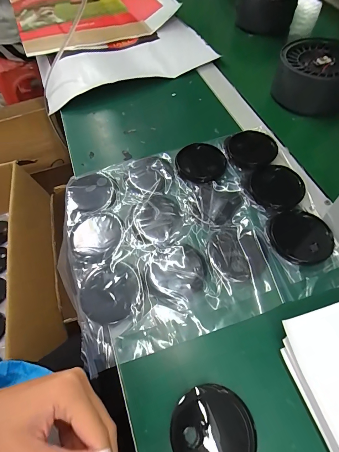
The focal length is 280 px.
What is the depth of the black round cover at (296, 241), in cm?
35.1
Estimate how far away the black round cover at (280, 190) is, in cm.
39.9
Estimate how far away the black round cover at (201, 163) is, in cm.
43.0
